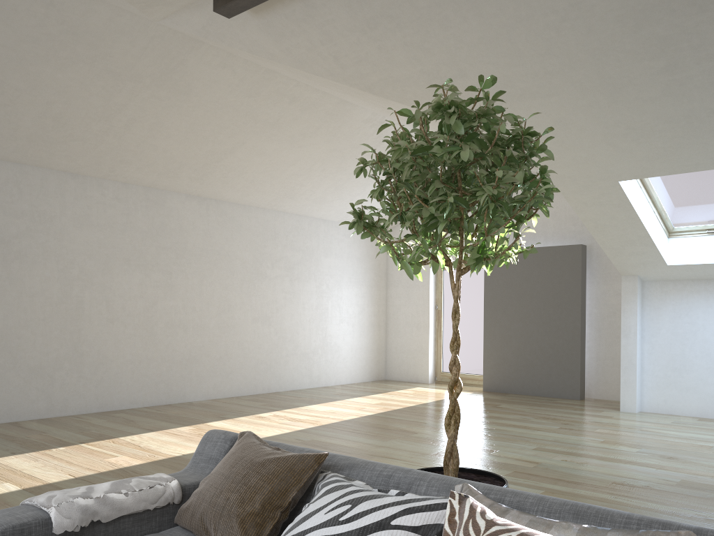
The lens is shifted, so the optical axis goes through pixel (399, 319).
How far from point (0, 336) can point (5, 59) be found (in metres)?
2.82

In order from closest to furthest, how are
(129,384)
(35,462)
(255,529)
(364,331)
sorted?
(255,529) → (35,462) → (129,384) → (364,331)

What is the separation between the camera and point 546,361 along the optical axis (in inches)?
363

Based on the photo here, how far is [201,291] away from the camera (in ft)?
27.6

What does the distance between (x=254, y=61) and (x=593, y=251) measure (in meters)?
5.48

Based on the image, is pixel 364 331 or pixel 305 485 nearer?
pixel 305 485

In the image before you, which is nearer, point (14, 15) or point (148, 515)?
point (148, 515)

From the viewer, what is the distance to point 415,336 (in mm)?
11126

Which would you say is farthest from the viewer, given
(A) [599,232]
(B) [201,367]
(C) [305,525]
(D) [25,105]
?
(B) [201,367]

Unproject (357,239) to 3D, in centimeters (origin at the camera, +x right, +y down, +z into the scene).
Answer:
(-75, -141, 1088)

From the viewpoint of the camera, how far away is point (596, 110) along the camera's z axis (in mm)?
5065

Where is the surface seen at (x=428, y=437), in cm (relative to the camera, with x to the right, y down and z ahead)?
(28, 115, 599)

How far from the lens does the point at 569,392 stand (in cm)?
900

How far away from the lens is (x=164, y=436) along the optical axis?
592 centimetres

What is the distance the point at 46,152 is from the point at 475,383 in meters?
7.04

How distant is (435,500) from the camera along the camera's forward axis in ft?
5.62

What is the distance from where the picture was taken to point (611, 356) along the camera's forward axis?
894 centimetres

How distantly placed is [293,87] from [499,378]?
5303 mm

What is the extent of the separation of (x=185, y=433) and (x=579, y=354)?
5513 millimetres

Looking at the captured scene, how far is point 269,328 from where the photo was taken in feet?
30.7

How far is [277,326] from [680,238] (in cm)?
571

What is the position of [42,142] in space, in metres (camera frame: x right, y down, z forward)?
(-3.71, -1.83, 6.42)
